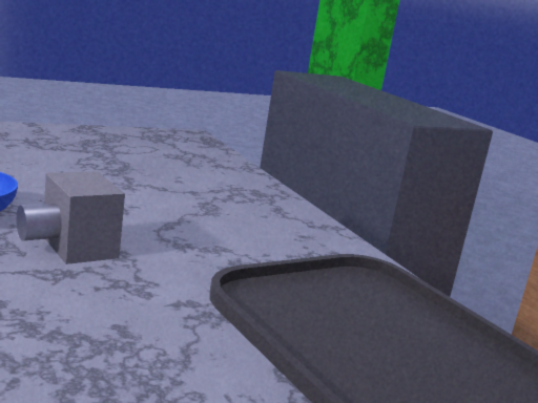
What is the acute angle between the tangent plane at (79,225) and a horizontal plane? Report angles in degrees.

90

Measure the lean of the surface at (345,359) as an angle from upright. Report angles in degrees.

90

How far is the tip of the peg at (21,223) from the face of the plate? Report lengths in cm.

3

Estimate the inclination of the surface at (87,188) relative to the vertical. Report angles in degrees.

90

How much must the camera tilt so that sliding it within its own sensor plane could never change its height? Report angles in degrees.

72

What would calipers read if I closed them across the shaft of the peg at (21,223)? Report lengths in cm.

3

